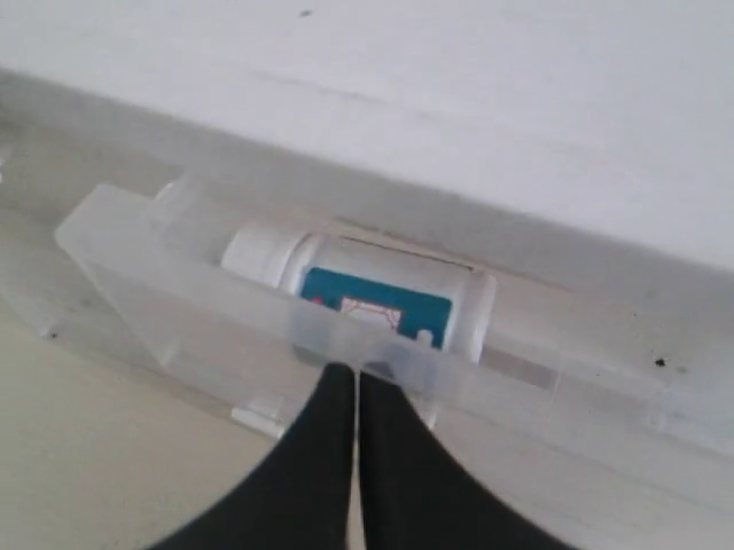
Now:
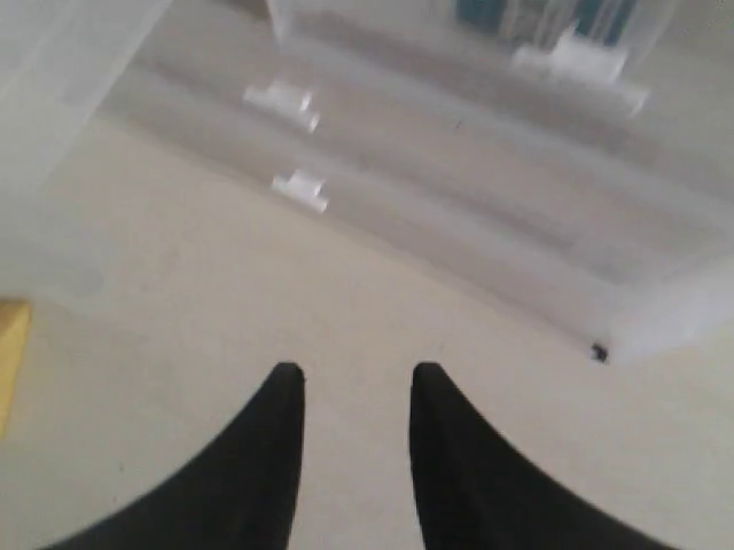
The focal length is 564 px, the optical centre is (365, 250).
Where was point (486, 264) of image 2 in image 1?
hidden
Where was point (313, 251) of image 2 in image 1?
hidden
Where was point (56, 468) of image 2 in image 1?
out of view
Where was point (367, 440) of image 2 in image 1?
out of view
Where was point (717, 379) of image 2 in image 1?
out of view
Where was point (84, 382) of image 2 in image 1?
out of view
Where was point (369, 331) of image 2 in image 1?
out of view
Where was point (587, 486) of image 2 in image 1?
out of view
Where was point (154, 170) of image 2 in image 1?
[132, 431]
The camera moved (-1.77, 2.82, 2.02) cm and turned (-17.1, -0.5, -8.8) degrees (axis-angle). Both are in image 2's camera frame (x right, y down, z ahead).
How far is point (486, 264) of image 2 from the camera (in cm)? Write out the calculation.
Match in image 1: hidden, so can't triangulate
Depth by eye ≈ 29.0 cm
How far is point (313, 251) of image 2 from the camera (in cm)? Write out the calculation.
Match in image 1: hidden, so can't triangulate
Depth by eye ≈ 30.4 cm
